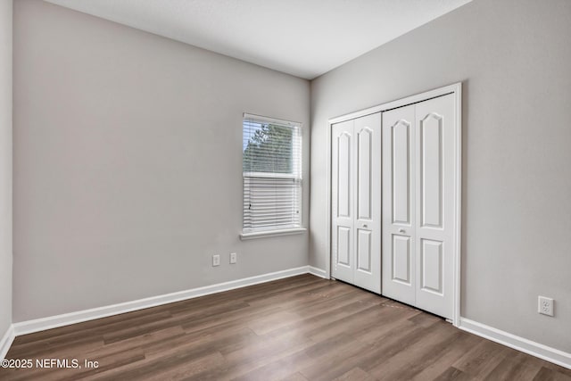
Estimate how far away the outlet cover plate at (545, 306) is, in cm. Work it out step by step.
Edge pixels: (545, 296), (545, 315)
Physical size ≈ 13.5 cm
Apparent size = 315 − 296 = 19 px
Focal length ≈ 290 px
Distance = focal length × physical size / apparent size = 290 × 13.5 / 19 = 206.1 cm
